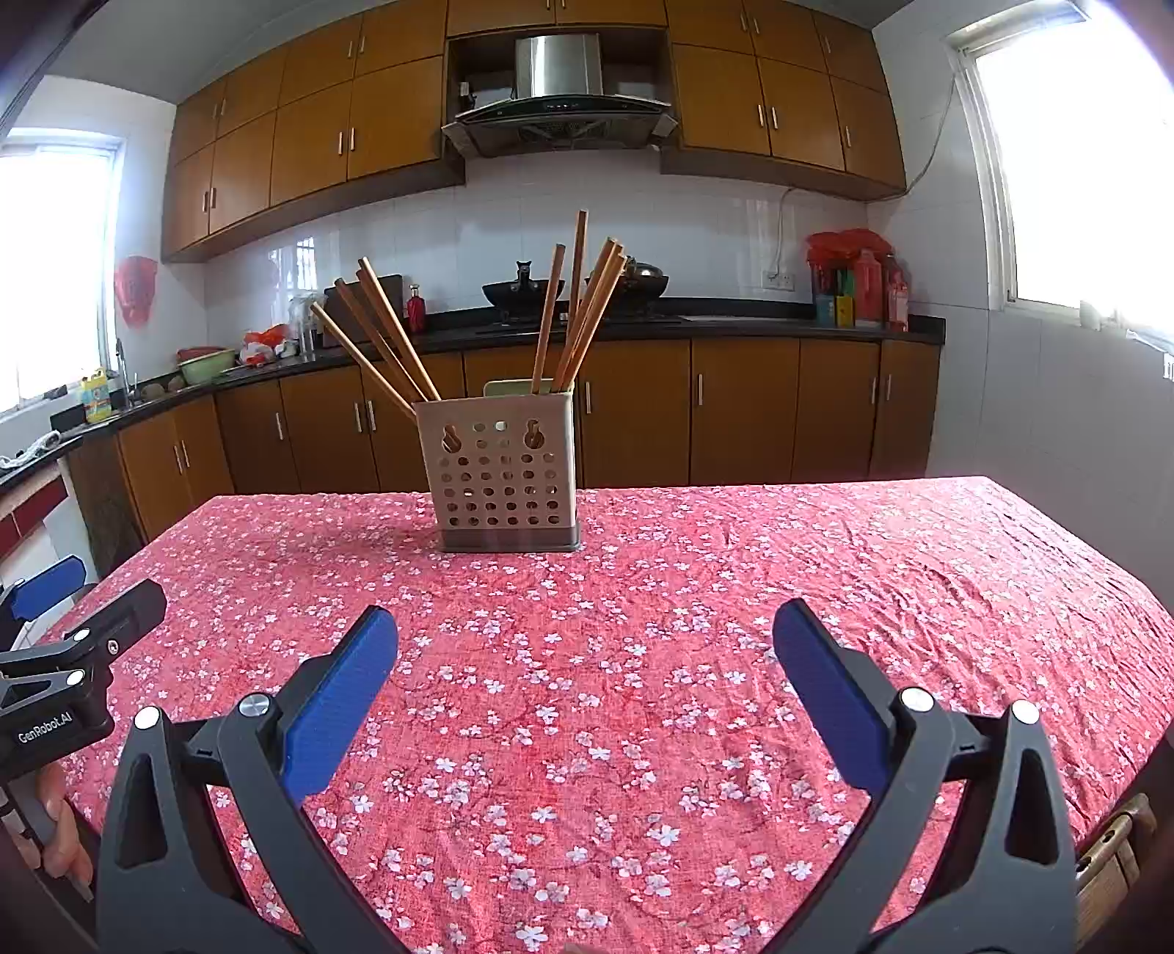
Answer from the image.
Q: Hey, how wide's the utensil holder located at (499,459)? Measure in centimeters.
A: Somewhere near 13 cm.
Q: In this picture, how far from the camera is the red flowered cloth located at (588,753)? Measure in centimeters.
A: Approximately 21 cm.
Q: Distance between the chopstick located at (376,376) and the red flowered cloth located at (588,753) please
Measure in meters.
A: That's roughly 0.32 m.
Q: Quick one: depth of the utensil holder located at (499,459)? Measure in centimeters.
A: Its depth is about 37 cm.
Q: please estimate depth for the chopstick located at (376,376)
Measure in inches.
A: The camera is 14 in from the chopstick located at (376,376).
